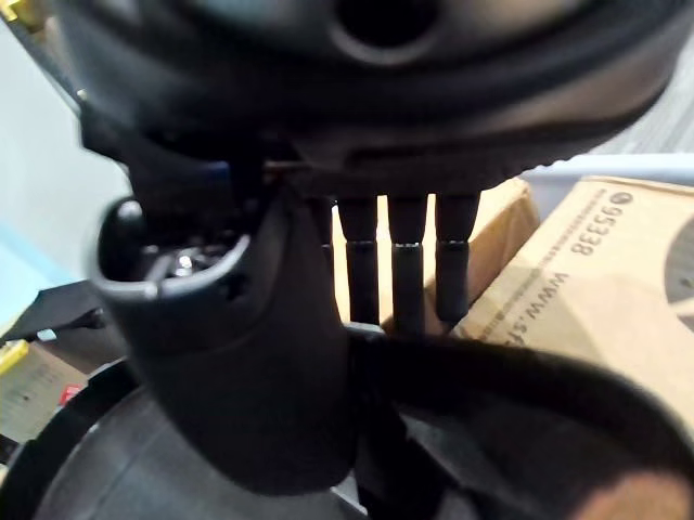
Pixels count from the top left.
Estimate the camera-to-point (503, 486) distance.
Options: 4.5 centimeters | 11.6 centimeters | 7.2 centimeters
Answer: 7.2 centimeters
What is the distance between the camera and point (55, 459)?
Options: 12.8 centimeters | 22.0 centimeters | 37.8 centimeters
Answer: 12.8 centimeters
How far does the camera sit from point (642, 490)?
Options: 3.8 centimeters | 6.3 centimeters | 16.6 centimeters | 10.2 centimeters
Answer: 6.3 centimeters
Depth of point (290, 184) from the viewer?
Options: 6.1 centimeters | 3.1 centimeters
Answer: 6.1 centimeters
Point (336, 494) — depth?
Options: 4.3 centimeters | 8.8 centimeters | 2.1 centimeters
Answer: 8.8 centimeters
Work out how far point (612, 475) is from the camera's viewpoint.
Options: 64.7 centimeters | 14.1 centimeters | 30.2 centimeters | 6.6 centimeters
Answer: 6.6 centimeters
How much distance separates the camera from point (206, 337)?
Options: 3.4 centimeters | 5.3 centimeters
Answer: 5.3 centimeters
